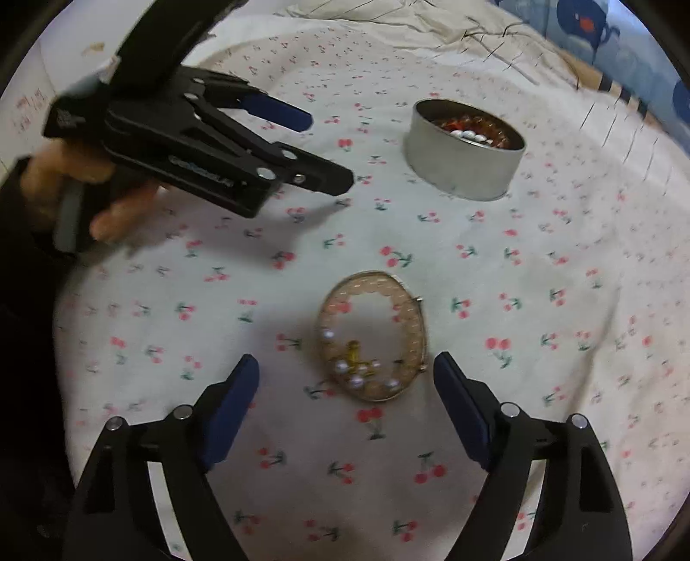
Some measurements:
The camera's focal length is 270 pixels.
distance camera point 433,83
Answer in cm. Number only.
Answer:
28.9
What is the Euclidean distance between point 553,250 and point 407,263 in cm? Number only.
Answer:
11.3
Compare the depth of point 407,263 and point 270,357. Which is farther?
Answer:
point 407,263
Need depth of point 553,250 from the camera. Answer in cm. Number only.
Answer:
14.4
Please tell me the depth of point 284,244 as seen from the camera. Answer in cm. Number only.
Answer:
16.8
